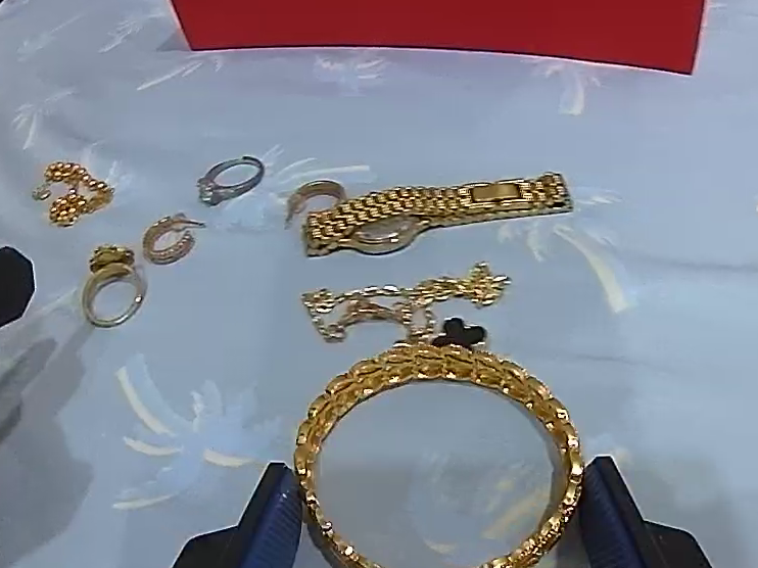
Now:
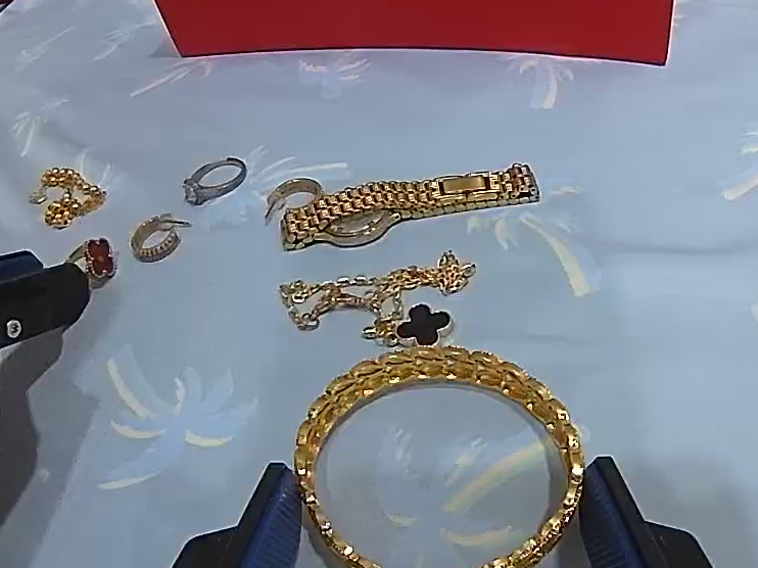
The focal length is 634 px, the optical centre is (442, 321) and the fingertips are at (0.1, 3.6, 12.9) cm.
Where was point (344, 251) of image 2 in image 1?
[371, 259]
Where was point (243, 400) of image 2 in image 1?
[266, 418]
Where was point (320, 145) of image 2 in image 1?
[340, 146]
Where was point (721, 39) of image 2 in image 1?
[747, 49]
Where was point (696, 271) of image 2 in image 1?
[732, 288]
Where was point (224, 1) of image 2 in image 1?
out of view
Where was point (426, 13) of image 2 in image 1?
[450, 13]
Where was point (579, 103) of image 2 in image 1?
[608, 110]
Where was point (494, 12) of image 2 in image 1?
[521, 14]
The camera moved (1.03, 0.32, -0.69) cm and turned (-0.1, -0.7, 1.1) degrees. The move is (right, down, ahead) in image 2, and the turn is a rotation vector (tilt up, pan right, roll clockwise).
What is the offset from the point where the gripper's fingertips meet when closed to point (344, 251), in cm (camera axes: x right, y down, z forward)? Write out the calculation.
Match in image 1: (371, 259)
Lens distortion: small
Corrected for the turn = (371, 259) rotated by (0.1, 0.7, -1.1) degrees = (378, 259)
Shift in x = 378 - 344 = 34 px
Pixels from centre = 378 - 442 = -64 px
Depth = (focal length · move right - pixels from centre · move ahead) / shift = (634 · 1.03 - (-64) · (-0.69)) / 34 = (653.02 - 44.16) / 34 = 608.86 / 34 = 17.9 cm
Right of the camera = (x - centre x) · depth / focal length = (344 - 442) · 17.9 / 634 = -2.8 cm
Down from the camera = (y - centre y) · depth / focal length = (251 - 321) · 17.9 / 634 = -2.0 cm
From the fingertips = (right, down, depth) - fingertips = (-2.8, -2.0, 17.9) - (0.1, 3.6, 12.9) = (-2.9, -5.6, 5.0) cm
Is that point where the fingertips would close? no
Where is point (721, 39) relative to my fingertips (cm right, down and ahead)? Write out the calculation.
Match in image 1: (747, 49)
Lens distortion: too large to triangulate
Estimated depth ≈ 24.7 cm
Right of the camera ≈ 12.7 cm
Down from the camera ≈ -12.8 cm
From the fingertips = (right, down, depth) - fingertips = (12.7, -12.8, 24.7) - (0.1, 3.6, 12.9) = (12.6, -16.4, 11.8) cm
Is that point where the fingertips would close? no
